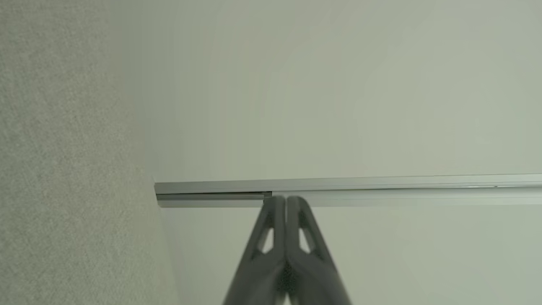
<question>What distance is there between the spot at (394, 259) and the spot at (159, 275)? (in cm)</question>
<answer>About 59.1 centimetres.</answer>
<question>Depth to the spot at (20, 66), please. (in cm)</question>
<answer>About 22.4 centimetres.</answer>
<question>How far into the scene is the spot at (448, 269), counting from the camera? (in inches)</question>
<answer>About 31.8 inches.</answer>
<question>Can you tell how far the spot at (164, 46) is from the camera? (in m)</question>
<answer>About 0.662 metres.</answer>
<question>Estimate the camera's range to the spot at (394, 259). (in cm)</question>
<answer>About 81.1 centimetres.</answer>
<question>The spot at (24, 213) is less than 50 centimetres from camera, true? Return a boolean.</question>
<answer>True</answer>
